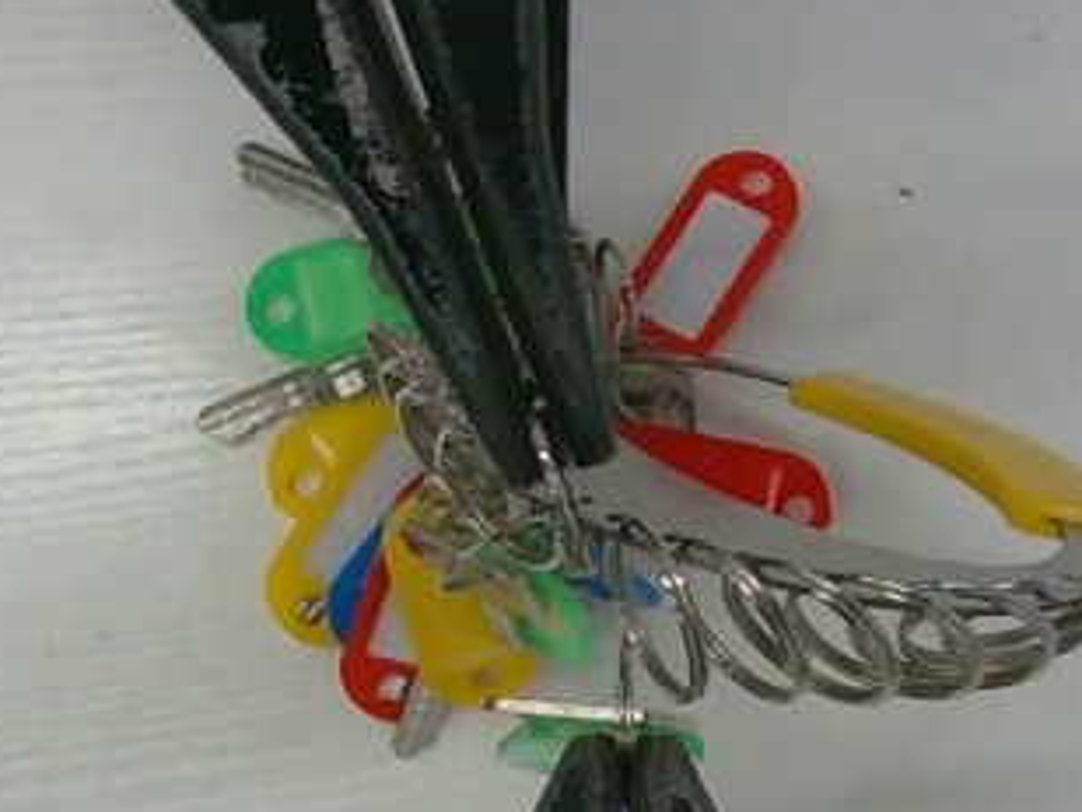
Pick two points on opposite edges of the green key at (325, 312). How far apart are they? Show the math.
Actual span ≈ 2.2 cm
Endpoints: (301, 248), (342, 356)
Apparent span = √((342 − 301)² + (356 − 248)²) = 116 px
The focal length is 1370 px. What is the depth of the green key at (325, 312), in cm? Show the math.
Distance = focal length × actual span ÷ apparent span = 1370 × 2.2 ÷ 116 = 26.0 cm
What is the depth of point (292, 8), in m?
0.111
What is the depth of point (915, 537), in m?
0.273
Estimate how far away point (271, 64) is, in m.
0.114
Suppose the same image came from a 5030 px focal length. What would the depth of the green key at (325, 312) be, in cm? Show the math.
Distance = focal length × actual span ÷ apparent span = 5030 × 2.2 ÷ 116 = 95.4 cm
